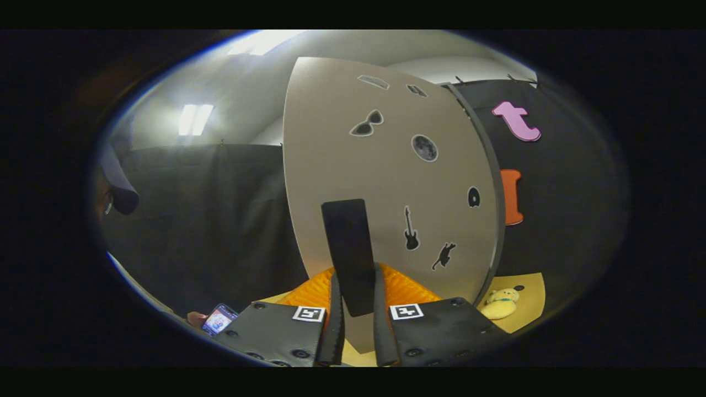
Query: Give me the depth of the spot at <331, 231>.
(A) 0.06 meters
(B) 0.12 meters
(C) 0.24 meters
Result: B
